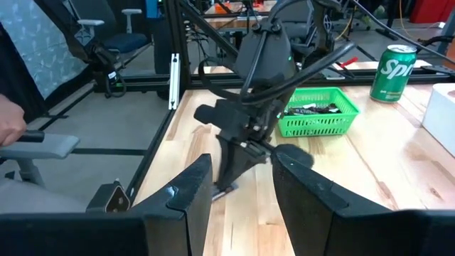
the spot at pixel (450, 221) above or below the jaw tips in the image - below
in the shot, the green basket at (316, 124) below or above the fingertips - above
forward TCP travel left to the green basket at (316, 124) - 312 millimetres
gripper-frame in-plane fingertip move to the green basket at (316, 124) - right by 160 millimetres, down by 95 millimetres
